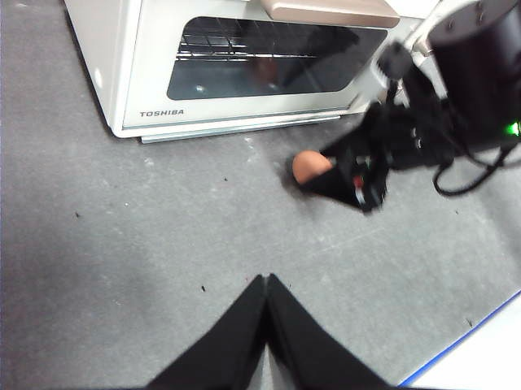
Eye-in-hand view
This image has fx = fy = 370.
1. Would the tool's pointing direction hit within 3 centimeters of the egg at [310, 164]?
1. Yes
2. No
2
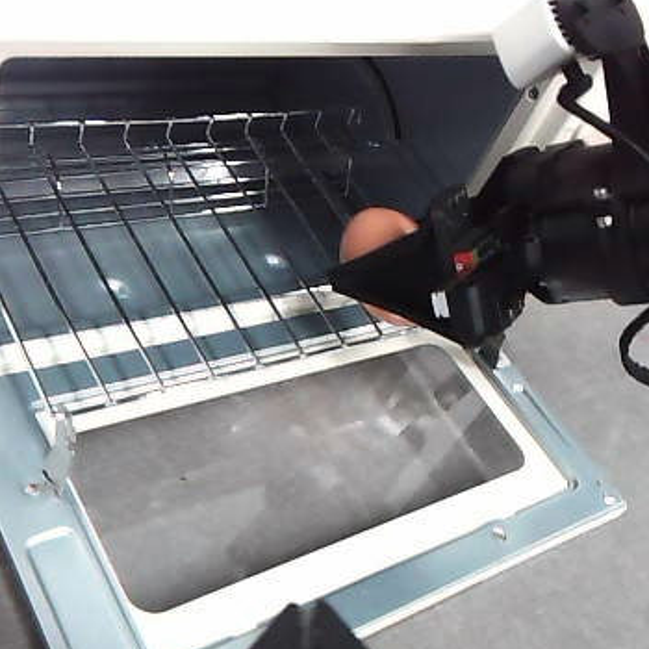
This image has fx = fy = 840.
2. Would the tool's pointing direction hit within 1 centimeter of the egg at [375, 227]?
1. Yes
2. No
2
